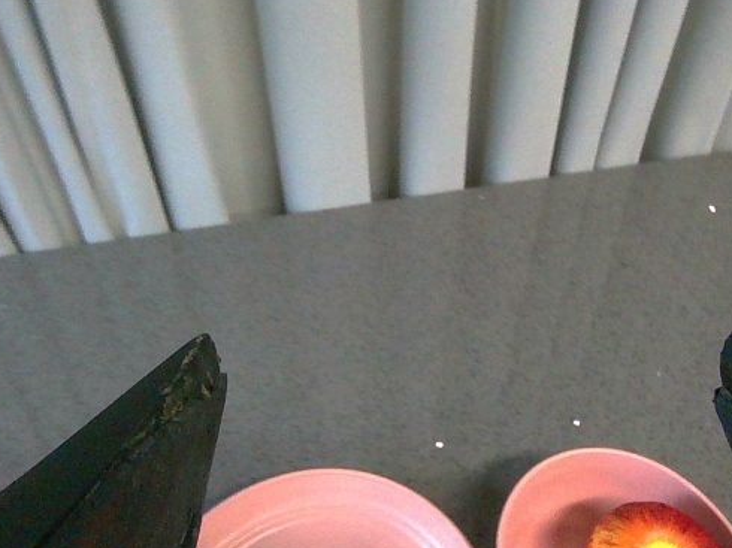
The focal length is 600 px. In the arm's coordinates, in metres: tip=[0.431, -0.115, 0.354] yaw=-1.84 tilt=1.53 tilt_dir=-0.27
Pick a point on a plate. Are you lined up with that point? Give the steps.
Plate: pixel (327, 523)
Going straight down, the gripper lands: below the image
Offset right in the image ≈ -0.044 m
Offset up in the image ≈ 0.129 m
Image right, in the arm's axes = (cos(yaw), sin(yaw)) = (cos(-1.84), sin(-1.84)) = (-0.266, -0.964)
Image up, in the arm's axes = (-sin(yaw), cos(yaw)) = (0.964, -0.266)
Move = offset right × image right + offset up × image up = -0.044 × (-0.266, -0.964) + 0.129 × (0.964, -0.266) = (0.136, 0.008) m
Target = tip + move = (0.431, -0.115) + (0.136, 0.008) = (0.567, -0.107) m
Distance to move = √(0.136² + 0.008²) = 0.136 m
Lined up (within 0.02 m)? 0.136 ≥ 0.02, so no
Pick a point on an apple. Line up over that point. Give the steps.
Apple: pixel (659, 541)
Going straight down, the gripper lands: below the image
Offset right in the image ≈ 0.137 m
Offset up in the image ≈ 0.099 m
Image right, in the arm's axes = (cos(yaw), sin(yaw)) = (cos(-1.84), sin(-1.84)) = (-0.266, -0.964)
Image up, in the arm's axes = (-sin(yaw), cos(yaw)) = (0.964, -0.266)
Move = offset right × image right + offset up × image up = 0.137 × (-0.266, -0.964) + 0.099 × (0.964, -0.266) = (0.059, -0.158) m
Target = tip + move = (0.431, -0.115) + (0.059, -0.158) = (0.490, -0.273) m
Distance to move = √(0.059² + (-0.158)²) = 0.169 m
Lined up to begin with (within 0.02 m)? 0.169 ≥ 0.02, so no
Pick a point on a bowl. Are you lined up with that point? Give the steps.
Bowl: pixel (565, 508)
Going straight down, the gripper lands: below the image
Offset right in the image ≈ 0.098 m
Offset up in the image ≈ 0.131 m
Image right, in the arm's axes = (cos(yaw), sin(yaw)) = (cos(-1.84), sin(-1.84)) = (-0.266, -0.964)
Image up, in the arm's axes = (-sin(yaw), cos(yaw)) = (0.964, -0.266)
Move = offset right × image right + offset up × image up = 0.098 × (-0.266, -0.964) + 0.131 × (0.964, -0.266) = (0.100, -0.129) m
Target = tip + move = (0.431, -0.115) + (0.100, -0.129) = (0.531, -0.244) m
Distance to move = √(0.100² + (-0.129)²) = 0.163 m
Lined up (within 0.02 m)? 0.163 ≥ 0.02, so no
